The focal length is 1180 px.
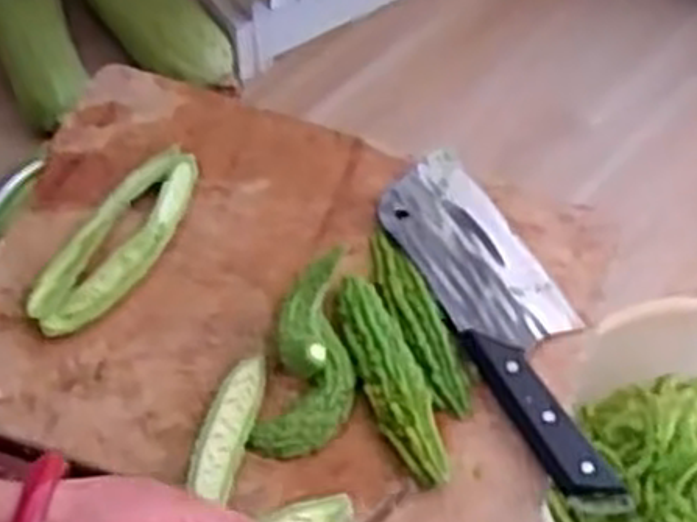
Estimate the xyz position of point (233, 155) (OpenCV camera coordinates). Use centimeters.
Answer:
(-7.7, -7.1, 81.8)

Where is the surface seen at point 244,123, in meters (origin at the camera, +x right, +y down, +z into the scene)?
(-0.071, -0.095, 0.837)

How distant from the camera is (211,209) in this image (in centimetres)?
80.0

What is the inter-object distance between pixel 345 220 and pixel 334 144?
68mm

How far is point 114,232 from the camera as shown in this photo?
77.7cm

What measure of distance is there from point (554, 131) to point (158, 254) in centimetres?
51.5

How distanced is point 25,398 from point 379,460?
214 millimetres

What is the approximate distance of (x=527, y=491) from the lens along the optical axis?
0.69 metres

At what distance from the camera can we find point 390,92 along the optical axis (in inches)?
46.66

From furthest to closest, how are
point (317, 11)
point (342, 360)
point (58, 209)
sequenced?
point (317, 11) → point (58, 209) → point (342, 360)

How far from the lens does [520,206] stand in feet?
2.67

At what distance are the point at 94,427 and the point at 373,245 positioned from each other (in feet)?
0.70

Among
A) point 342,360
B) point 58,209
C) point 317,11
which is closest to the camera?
point 342,360

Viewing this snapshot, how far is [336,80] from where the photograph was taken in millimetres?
1203

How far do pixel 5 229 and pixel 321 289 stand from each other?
21.5 centimetres

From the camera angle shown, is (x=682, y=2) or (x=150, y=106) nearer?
(x=150, y=106)

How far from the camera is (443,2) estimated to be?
4.035 ft

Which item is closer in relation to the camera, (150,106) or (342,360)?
(342,360)

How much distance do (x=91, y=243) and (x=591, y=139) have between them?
0.57m

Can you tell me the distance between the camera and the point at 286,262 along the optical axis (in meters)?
0.78

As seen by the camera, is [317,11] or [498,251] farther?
[317,11]

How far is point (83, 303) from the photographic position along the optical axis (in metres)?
0.74

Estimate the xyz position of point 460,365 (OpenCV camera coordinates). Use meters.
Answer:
(0.070, 0.065, 0.729)
